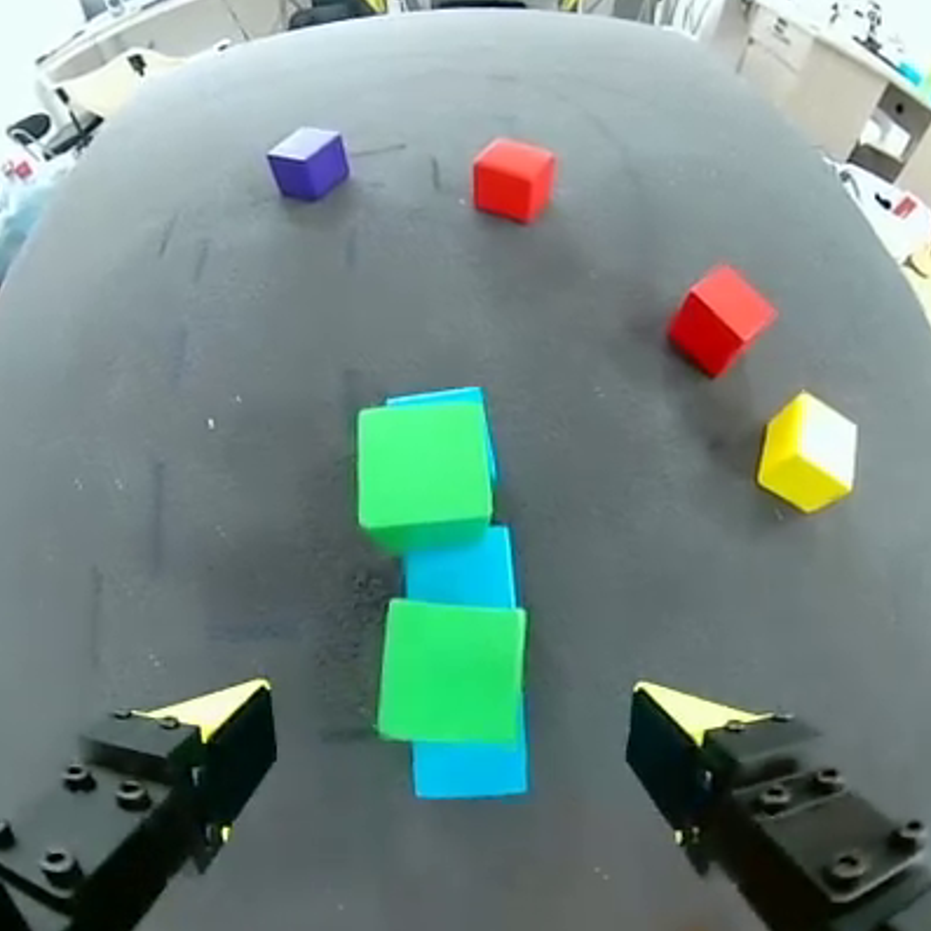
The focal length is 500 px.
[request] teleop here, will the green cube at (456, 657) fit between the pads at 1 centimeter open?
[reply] no
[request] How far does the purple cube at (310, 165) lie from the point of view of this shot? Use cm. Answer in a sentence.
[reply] Its depth is about 20 centimeters.
